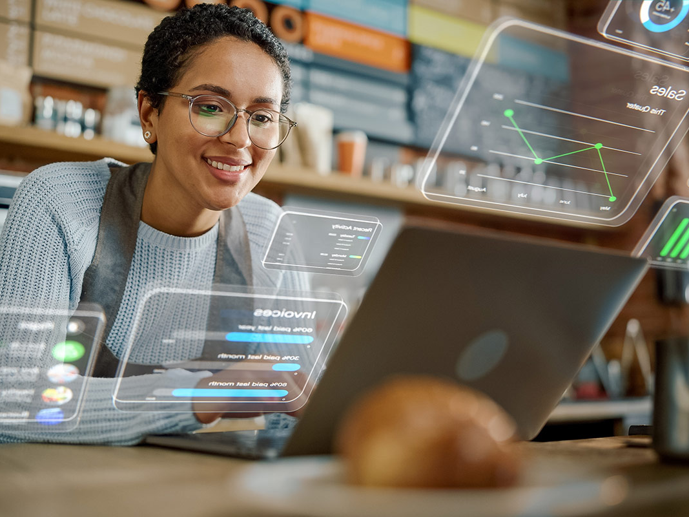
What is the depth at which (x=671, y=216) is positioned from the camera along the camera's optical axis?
1.34 metres

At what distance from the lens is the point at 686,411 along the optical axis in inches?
24.6

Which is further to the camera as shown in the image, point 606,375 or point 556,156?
point 606,375

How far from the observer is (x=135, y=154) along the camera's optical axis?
2.18 metres

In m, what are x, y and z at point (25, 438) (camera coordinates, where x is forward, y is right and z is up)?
(0.80, -0.37, -0.21)

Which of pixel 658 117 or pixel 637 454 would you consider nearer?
pixel 637 454

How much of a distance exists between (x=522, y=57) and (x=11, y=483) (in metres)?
3.15

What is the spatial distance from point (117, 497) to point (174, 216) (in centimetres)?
80

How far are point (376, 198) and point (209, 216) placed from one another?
5.24 ft

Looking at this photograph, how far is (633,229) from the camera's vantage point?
345 centimetres

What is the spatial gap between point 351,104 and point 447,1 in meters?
0.76

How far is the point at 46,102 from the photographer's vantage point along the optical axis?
7.01 feet

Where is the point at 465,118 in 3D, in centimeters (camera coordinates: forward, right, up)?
(286, 51, 59)

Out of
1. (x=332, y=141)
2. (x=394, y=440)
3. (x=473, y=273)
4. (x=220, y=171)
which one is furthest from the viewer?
(x=332, y=141)

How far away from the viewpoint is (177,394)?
2.72ft

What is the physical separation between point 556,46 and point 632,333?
1.42m

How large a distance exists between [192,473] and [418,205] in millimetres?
2420

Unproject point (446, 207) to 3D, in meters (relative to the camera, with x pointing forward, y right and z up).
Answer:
(2.97, 0.44, 0.22)

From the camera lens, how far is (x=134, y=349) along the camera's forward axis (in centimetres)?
86

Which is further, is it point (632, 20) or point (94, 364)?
point (632, 20)

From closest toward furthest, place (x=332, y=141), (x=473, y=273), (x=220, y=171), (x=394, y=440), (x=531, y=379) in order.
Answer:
1. (x=394, y=440)
2. (x=473, y=273)
3. (x=531, y=379)
4. (x=220, y=171)
5. (x=332, y=141)

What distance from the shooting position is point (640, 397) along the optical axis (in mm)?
2953

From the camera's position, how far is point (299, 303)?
36.3 inches
